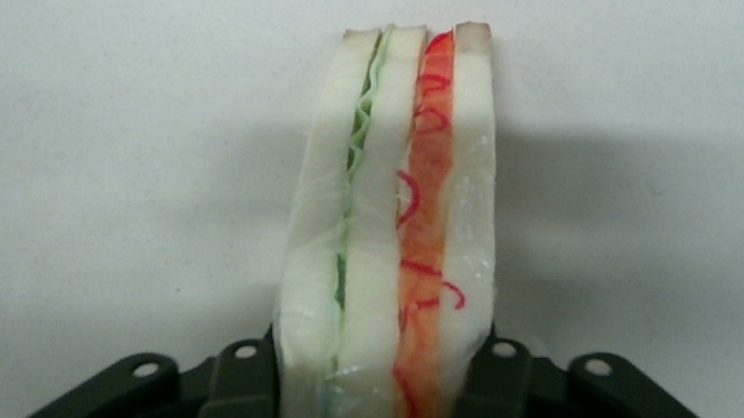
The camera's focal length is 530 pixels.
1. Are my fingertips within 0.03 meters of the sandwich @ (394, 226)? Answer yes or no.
no
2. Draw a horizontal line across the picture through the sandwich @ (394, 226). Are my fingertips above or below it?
below
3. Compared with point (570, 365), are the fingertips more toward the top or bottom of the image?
top
